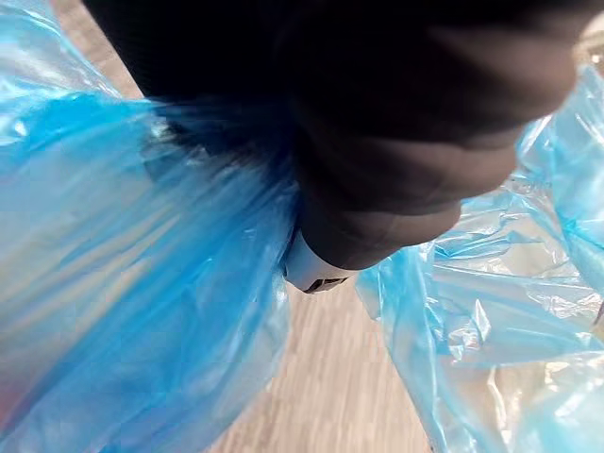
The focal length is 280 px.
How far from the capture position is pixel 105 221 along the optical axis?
13.8 centimetres

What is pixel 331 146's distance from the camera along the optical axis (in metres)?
0.078

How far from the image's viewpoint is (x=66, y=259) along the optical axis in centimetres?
13.8

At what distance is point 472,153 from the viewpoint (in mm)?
71

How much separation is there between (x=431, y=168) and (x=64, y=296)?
173 mm

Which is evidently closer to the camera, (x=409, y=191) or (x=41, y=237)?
(x=409, y=191)

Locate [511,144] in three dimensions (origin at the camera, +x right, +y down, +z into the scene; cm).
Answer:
(5.3, -2.4, 7.5)

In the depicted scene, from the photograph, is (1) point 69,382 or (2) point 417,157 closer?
(2) point 417,157

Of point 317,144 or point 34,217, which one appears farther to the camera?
point 34,217

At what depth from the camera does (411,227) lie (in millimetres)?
97

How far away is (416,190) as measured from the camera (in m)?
0.077

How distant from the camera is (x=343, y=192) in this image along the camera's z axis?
8.8 cm

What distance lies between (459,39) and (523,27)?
1.1 cm

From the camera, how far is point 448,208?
93mm

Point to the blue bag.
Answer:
[112, 284]

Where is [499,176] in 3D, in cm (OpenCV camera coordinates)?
(5.3, -1.6, 7.9)

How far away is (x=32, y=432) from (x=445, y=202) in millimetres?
219
